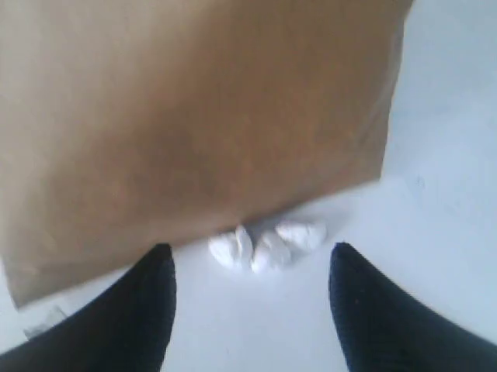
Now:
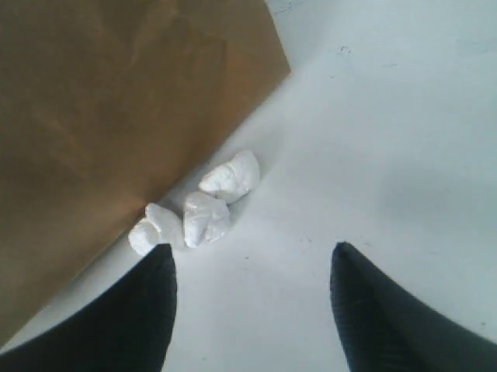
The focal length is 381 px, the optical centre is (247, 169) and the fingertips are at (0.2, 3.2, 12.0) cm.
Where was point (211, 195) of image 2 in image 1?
[283, 240]
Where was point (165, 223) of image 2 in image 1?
[246, 246]
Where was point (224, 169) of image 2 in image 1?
[303, 227]
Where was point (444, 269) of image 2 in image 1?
out of view
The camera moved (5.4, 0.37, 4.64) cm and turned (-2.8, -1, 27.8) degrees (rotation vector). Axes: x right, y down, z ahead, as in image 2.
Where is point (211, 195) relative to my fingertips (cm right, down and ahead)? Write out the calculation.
In image 1: (283, 240)
Lens distortion: small
Without the rotation = (283, 240) rotated by (2.8, 1, -27.8) degrees = (314, 195)
Parallax in x = 314 - 211 = 103 px
Pixels from centre = 314 - 247 = 67 px
Depth = (focal length * move right - pixels from centre * move ahead) / parallax = (381 * 5.4 - 67 * 4.64) / 103 = (2057.4 - 310.88) / 103 = 1746.52 / 103 = 17.0 cm
Right of the camera = (x - centre x) * depth / focal length = (211 - 247) * 17.0 / 381 = -1.6 cm
Down from the camera = (y - centre y) * depth / focal length = (195 - 169) * 17.0 / 381 = 1.2 cm
Offset = (right, down, depth) - fingertips = (-1.6, 1.2, 17.0) - (0.2, 3.2, 12.0) = (-1.8, -2.0, 5.0) cm
Between the fingers? no
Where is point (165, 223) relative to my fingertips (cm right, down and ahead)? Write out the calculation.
In image 1: (246, 246)
Lens distortion: small
Without the rotation = (246, 246) rotated by (2.8, 1, -27.8) degrees = (284, 218)
Parallax in x = 284 - 165 = 119 px
Pixels from centre = 284 - 247 = 37 px
Depth = (focal length * move right - pixels from centre * move ahead) / parallax = (381 * 5.4 - 37 * 4.64) / 119 = (2057.4 - 171.68) / 119 = 1885.72 / 119 = 15.8 cm
Right of the camera = (x - centre x) * depth / focal length = (165 - 247) * 15.8 / 381 = -3.4 cm
Down from the camera = (y - centre y) * depth / focal length = (223 - 169) * 15.8 / 381 = 2.2 cm
Offset = (right, down, depth) - fingertips = (-3.4, 2.2, 15.8) - (0.2, 3.2, 12.0) = (-3.6, -1.0, 3.8) cm
Between the fingers? no
